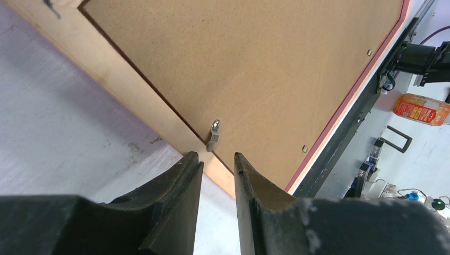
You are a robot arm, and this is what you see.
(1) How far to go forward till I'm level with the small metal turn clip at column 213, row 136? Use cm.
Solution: 2.6 centimetres.
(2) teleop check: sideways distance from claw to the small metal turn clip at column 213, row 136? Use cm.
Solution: Left by 0.3 centimetres.
